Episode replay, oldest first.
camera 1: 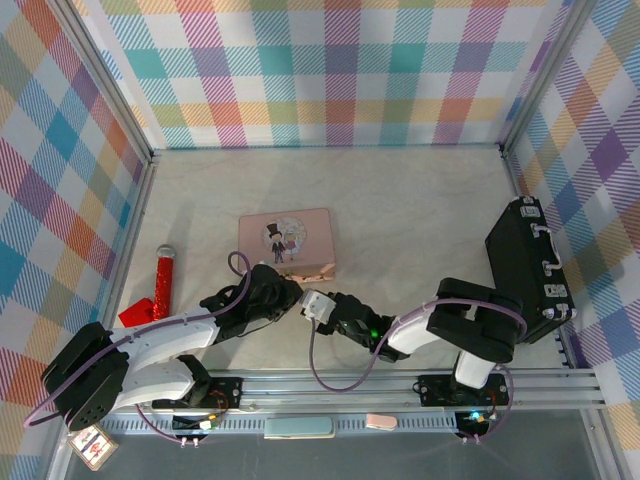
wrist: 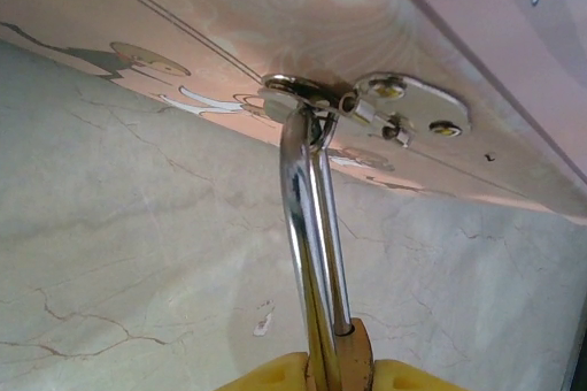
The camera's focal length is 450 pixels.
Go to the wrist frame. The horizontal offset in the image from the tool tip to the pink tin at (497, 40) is 20 millimeters right.
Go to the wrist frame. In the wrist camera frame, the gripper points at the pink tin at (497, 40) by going up.
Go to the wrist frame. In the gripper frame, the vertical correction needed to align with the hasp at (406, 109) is 56 millimeters up.
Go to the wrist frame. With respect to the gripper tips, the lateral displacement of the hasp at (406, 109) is 9 millimeters right.
